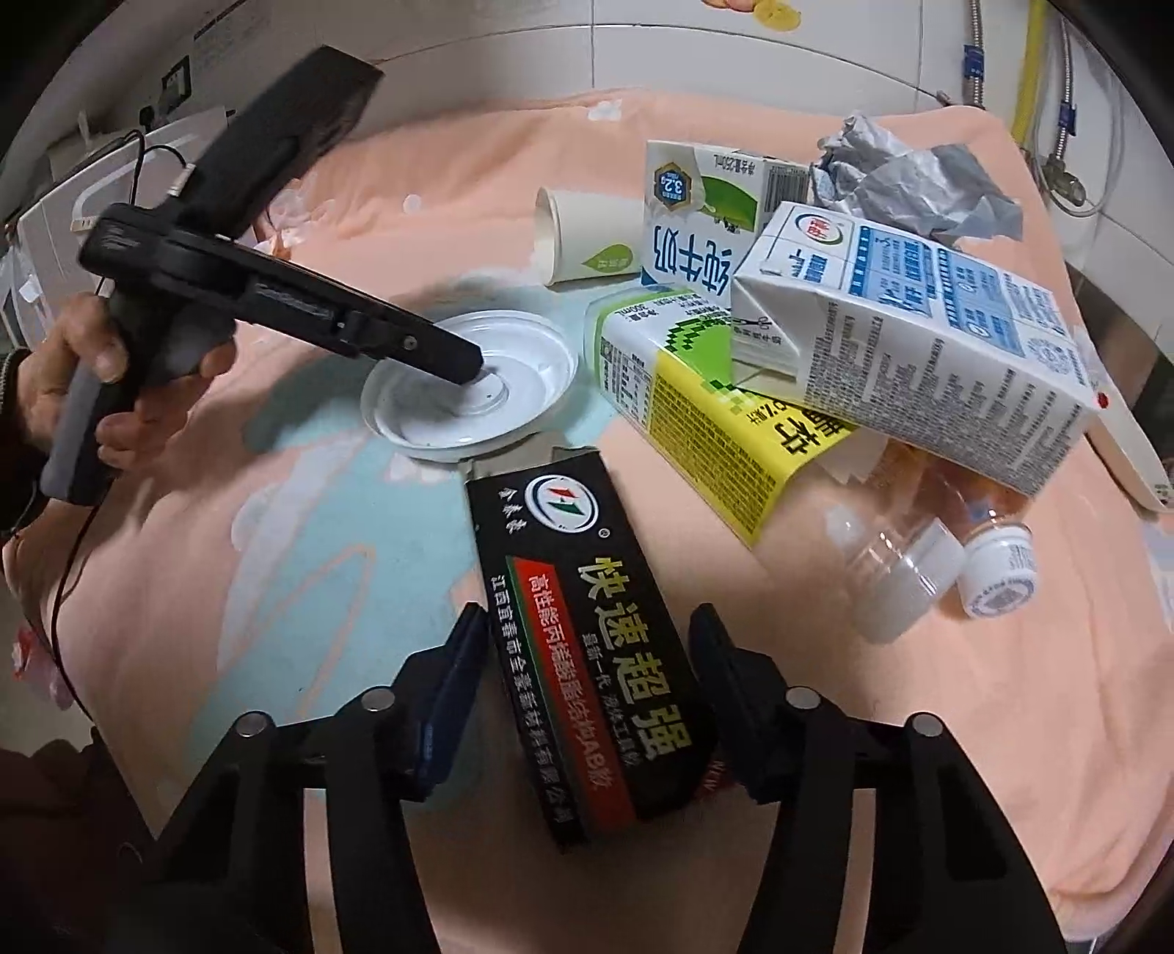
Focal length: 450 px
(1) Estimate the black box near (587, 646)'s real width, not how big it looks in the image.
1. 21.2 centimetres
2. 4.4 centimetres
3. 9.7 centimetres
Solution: 2
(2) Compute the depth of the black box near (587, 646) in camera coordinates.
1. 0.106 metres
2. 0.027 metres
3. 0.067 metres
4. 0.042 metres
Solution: 1
